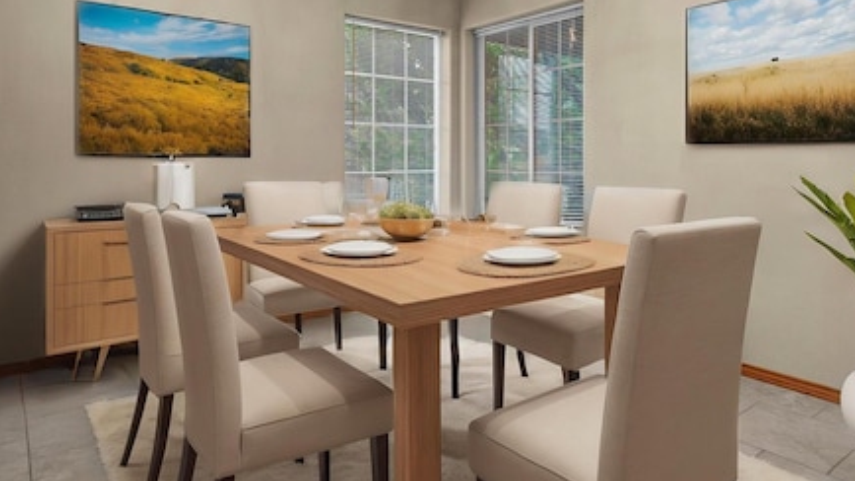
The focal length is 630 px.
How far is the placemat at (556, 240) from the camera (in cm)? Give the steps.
Edges: (517, 240), (589, 239)
Physical size ≈ 26.6 cm
Apparent size = √((589 − 517)² + (240 − 239)²) = 72 px
Depth = focal length × physical size ÷ apparent size = 630 × 26.6 ÷ 72 = 232.8 cm
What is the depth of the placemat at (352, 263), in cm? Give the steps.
Edges: (299, 259), (421, 256)
Physical size ≈ 36.1 cm
Apparent size = √((421 − 299)² + (259 − 256)²) = 122 px
Depth = focal length × physical size ÷ apparent size = 630 × 36.1 ÷ 122 = 186.4 cm
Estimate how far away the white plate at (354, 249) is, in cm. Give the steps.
Edges: (321, 249), (396, 249)
Physical size ≈ 23.3 cm
Apparent size = 396 − 321 = 75 px
Depth = focal length × physical size ÷ apparent size = 630 × 23.3 ÷ 75 = 195.7 cm
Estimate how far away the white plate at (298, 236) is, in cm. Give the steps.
Edges: (265, 234), (323, 234)
Physical size ≈ 21.1 cm
Apparent size = 323 − 265 = 58 px
Depth = focal length × physical size ÷ apparent size = 630 × 21.1 ÷ 58 = 229.2 cm
